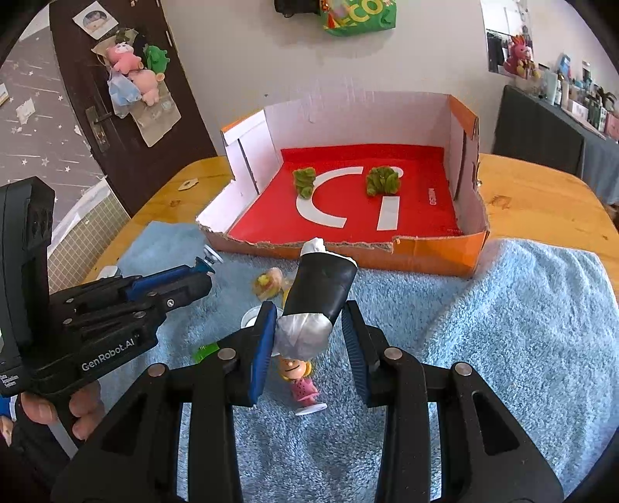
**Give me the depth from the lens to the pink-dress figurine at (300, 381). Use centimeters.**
about 14.0 centimeters

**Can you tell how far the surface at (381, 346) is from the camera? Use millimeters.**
about 81 millimeters

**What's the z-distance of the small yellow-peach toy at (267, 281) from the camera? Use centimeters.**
about 19.4 centimeters

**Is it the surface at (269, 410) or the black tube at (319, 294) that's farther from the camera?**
the surface at (269, 410)

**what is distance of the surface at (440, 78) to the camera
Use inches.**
about 31.5 inches

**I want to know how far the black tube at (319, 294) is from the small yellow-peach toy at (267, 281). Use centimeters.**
about 9.2 centimeters

